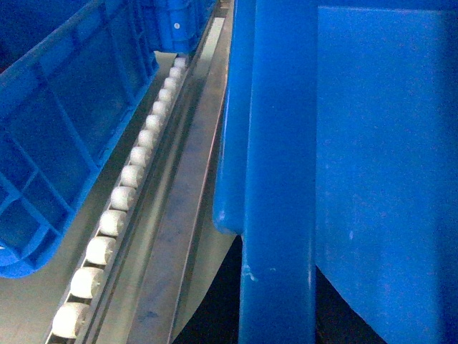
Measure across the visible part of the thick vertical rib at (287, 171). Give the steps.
Real size: about 1.5 cm
Edges: (246, 171), (315, 172)
Apparent size = sqrt((315 - 246)^2 + (172 - 171)^2) = 69 px
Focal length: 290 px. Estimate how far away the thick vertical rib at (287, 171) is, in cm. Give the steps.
Depth = focal length * real size / apparent size = 290 * 1.5 / 69 = 6.3 cm
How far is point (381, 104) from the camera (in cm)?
23.4
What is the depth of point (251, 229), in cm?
6.8
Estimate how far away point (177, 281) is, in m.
0.258
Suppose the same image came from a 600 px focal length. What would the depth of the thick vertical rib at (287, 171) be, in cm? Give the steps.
Depth = focal length * real size / apparent size = 600 * 1.5 / 69 = 13.0 cm
